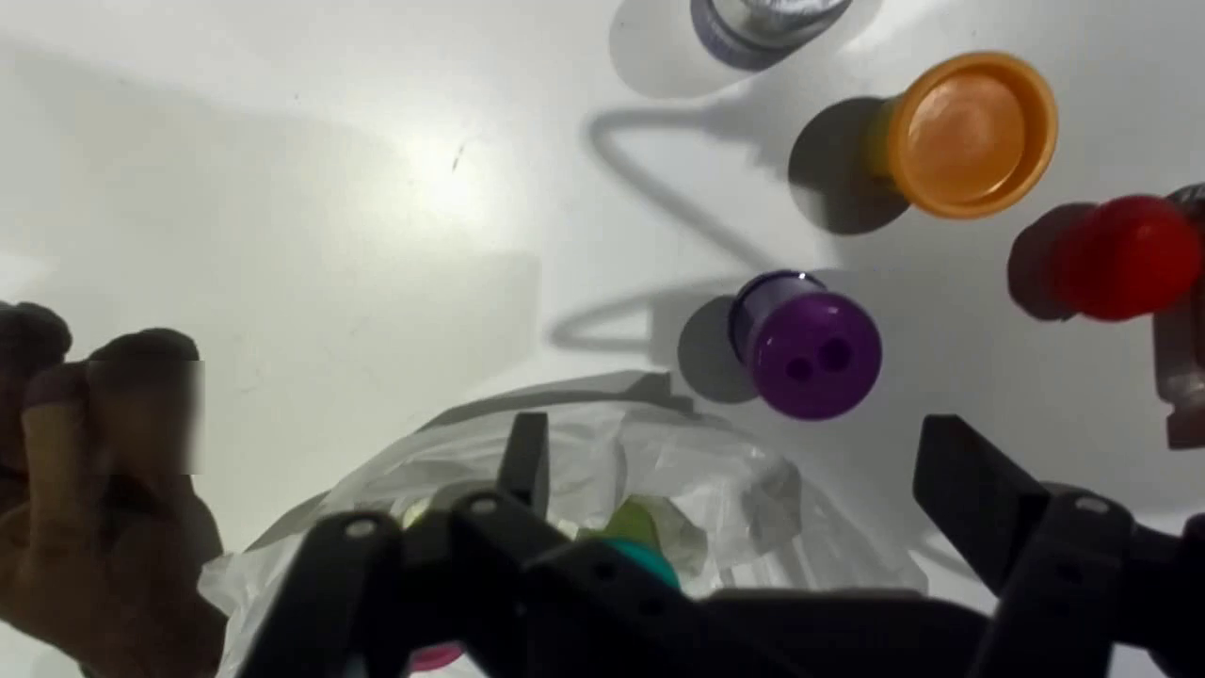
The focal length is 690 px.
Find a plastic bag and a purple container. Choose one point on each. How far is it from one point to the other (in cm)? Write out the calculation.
Plastic bag: at (750, 528), depth ≈ 27.1 cm
Purple container: at (801, 330), depth ≈ 23.3 cm
Gap in the image plane ≈ 7.8 cm
Depth gap = 27.1 − 23.3 = 3.8 cm
Straight-line distance = √(gap in the image plane² + depth gap²) = √(7.8² + 3.8²) = 8.7 cm
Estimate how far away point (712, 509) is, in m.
0.28
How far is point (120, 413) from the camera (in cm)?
28.4
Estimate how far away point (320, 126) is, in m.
0.28
